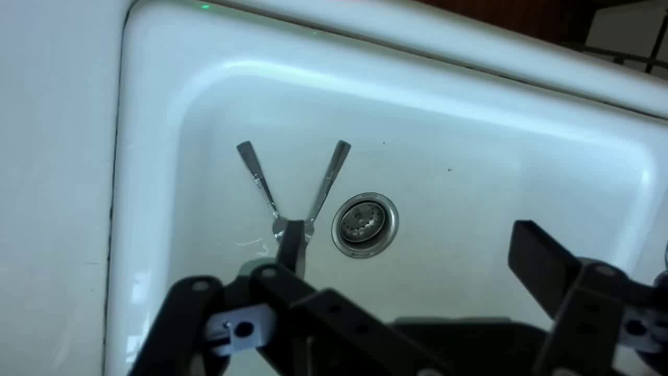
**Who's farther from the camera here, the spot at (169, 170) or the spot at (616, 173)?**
The spot at (616, 173).

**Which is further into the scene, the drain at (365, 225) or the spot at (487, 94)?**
The drain at (365, 225).

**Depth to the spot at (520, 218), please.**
0.648 m.

